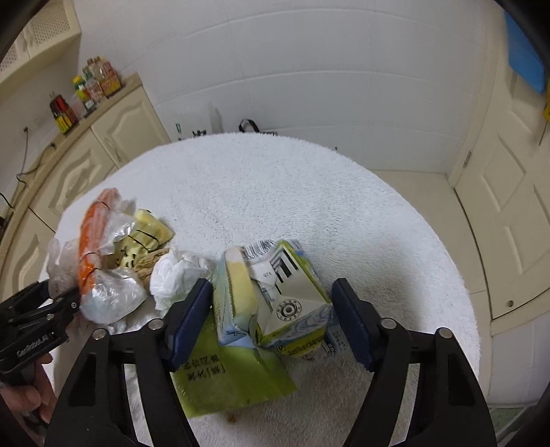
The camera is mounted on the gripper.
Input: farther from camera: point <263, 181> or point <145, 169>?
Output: Point <145, 169>.
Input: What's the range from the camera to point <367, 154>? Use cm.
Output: ~100.8cm.
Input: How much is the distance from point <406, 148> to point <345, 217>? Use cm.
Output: ~110.5cm.
